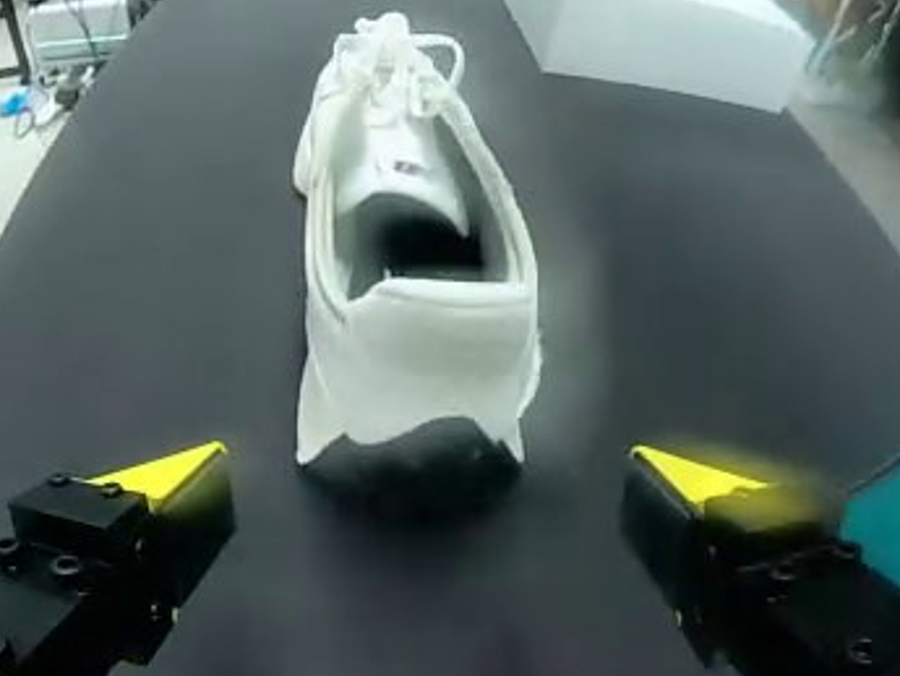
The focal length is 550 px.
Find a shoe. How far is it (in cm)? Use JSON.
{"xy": [416, 236], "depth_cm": 22.0}
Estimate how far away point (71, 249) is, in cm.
26.9
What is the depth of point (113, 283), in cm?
25.9
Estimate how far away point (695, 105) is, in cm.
47.2
